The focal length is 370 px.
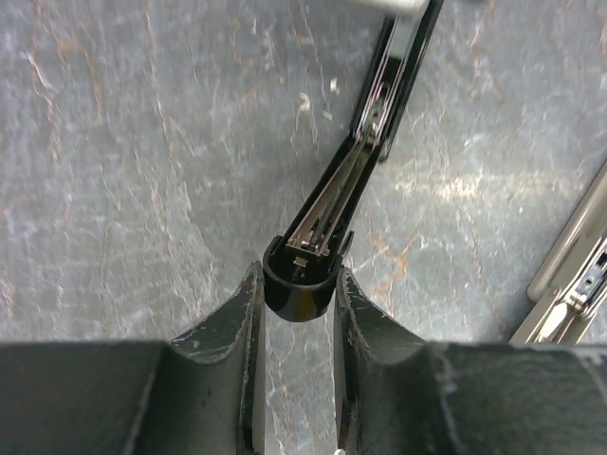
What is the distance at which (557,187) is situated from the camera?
0.248 m

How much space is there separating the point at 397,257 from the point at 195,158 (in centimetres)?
16.1

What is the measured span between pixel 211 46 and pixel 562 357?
303 millimetres

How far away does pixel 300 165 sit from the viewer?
264mm

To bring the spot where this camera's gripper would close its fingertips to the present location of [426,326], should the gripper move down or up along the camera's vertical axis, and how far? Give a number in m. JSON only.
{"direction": "down", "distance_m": 0.046}

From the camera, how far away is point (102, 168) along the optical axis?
0.907 feet

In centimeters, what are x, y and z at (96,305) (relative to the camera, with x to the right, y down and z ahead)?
(-15.4, 5.6, 26.7)

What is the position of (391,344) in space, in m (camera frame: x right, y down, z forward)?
(0.016, 0.023, 0.074)

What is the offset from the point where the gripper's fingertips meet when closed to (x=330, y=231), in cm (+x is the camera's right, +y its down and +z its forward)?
(1.1, -1.8, 0.2)

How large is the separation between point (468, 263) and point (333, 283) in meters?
0.144

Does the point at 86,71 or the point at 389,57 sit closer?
the point at 389,57

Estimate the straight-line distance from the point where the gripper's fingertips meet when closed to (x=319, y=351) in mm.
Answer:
120

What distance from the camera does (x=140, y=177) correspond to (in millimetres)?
273

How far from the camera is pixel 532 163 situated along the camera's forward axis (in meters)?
0.251

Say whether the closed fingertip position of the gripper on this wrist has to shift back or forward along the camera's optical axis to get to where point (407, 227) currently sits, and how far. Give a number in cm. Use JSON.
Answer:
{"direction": "forward", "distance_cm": 10.5}

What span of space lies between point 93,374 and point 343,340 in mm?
71

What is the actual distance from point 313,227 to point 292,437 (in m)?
0.171

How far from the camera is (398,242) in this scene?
0.832ft

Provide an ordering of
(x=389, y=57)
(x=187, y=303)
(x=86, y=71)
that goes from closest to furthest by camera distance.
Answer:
1. (x=389, y=57)
2. (x=187, y=303)
3. (x=86, y=71)

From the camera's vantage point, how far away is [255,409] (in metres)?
0.088

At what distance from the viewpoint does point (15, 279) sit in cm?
27.4

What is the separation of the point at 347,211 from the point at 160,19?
0.239 metres

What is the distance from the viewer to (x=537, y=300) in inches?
9.34

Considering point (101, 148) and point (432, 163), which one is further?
point (101, 148)

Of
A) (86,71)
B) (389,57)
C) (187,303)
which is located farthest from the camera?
(86,71)

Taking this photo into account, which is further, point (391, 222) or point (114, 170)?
point (114, 170)

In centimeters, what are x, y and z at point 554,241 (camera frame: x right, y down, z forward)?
(16.3, 0.9, 24.5)
